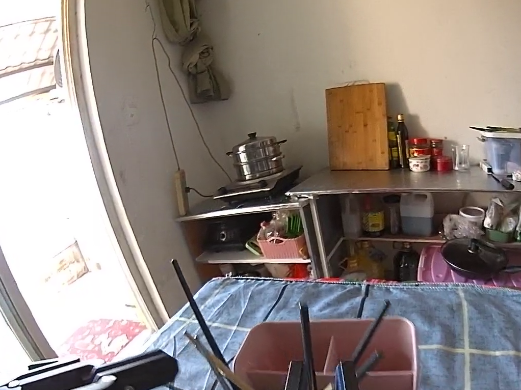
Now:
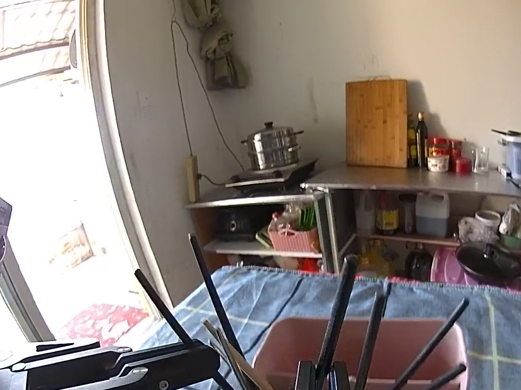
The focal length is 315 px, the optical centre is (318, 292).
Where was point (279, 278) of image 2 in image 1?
[265, 286]
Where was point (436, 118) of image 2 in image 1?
[416, 119]
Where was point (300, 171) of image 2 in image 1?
[284, 180]
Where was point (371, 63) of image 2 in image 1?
[349, 68]
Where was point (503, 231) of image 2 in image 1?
[488, 225]
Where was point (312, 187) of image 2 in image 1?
[297, 194]
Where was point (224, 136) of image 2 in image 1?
[210, 148]
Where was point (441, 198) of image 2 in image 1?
[425, 197]
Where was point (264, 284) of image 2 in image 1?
[251, 293]
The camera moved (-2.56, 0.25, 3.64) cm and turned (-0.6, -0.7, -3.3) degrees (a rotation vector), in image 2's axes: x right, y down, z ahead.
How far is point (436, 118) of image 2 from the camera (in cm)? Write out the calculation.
Match in image 1: (416, 119)
Lens distortion: too large to triangulate
Depth by eye ≈ 125.0 cm
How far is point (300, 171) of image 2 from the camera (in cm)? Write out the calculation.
Match in image 1: (284, 180)
Lens distortion: too large to triangulate
Depth by eye ≈ 138.4 cm
